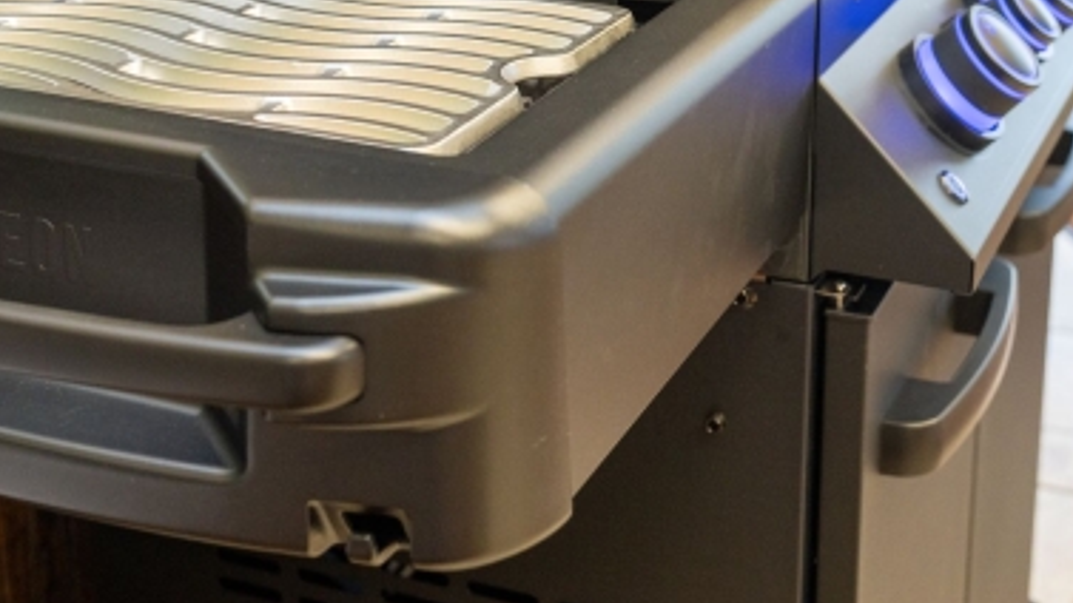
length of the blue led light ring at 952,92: 0.08 meters.
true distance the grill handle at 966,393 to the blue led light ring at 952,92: 0.22 meters.
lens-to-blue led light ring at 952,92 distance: 1.65 meters.
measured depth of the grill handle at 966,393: 1.71 meters.
